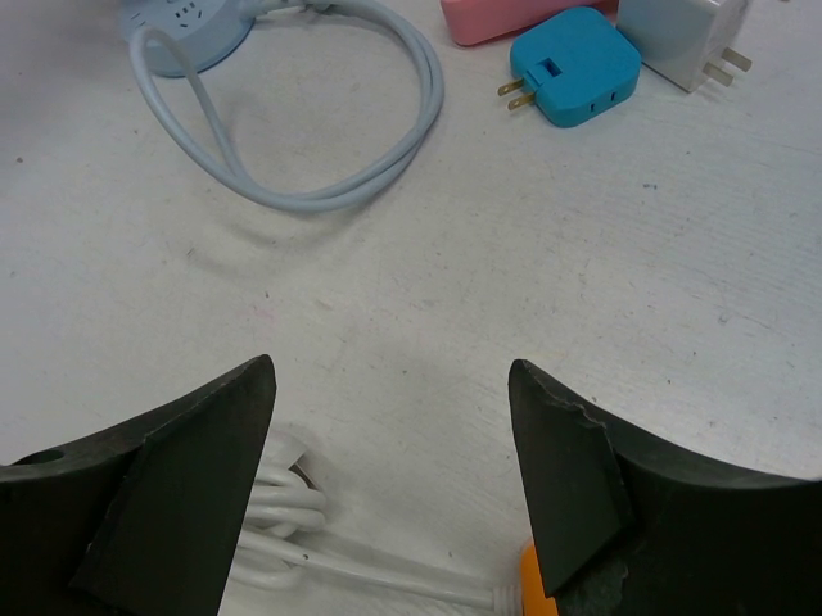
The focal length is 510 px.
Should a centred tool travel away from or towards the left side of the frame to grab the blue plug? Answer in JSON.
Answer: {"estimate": "away from"}
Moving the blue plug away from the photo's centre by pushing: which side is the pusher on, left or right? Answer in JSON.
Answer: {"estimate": "left"}
